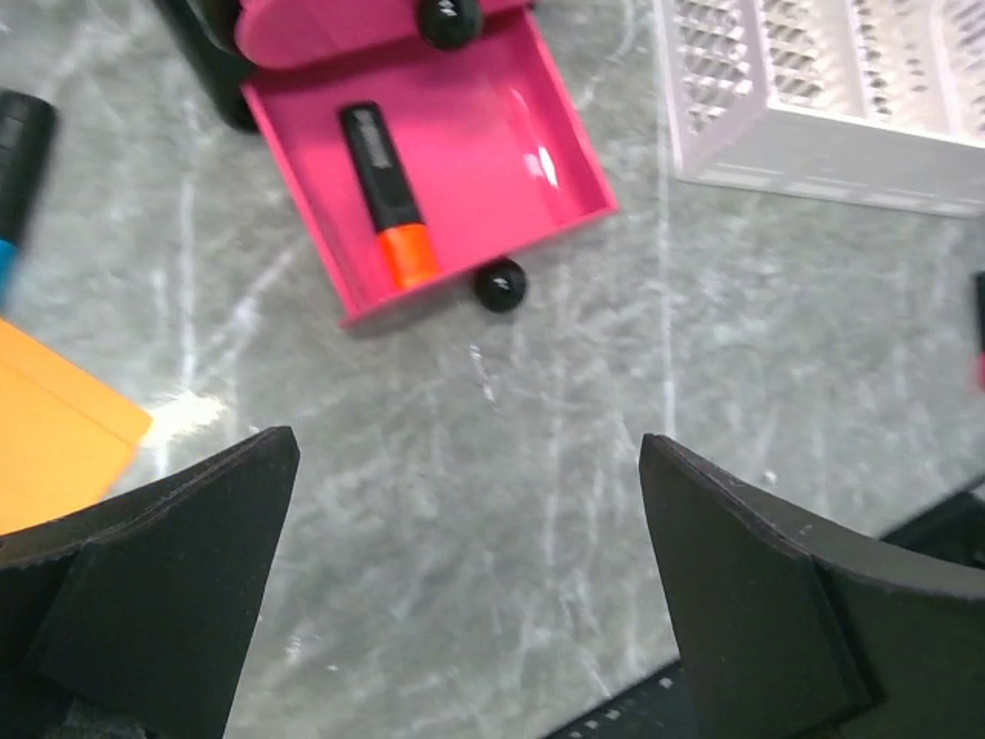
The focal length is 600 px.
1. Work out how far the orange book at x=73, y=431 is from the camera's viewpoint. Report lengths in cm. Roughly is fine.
27
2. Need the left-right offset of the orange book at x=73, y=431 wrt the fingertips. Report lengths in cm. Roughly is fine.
18 left
